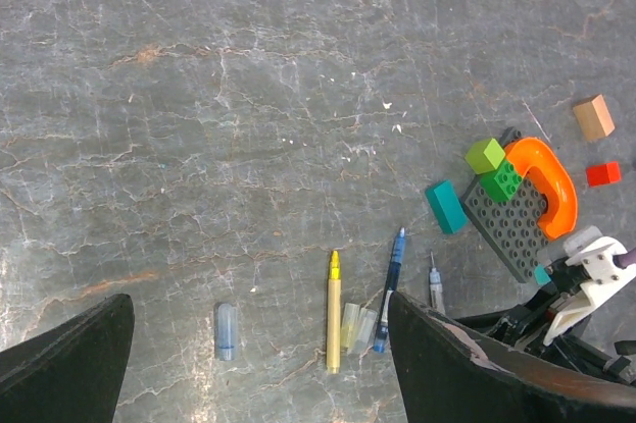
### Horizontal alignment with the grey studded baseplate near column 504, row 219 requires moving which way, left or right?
right

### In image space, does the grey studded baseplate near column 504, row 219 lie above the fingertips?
yes

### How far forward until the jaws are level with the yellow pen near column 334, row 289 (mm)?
132 millimetres

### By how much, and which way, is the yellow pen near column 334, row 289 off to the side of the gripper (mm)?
right 63 millimetres

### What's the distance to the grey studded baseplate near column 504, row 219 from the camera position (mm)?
473 millimetres

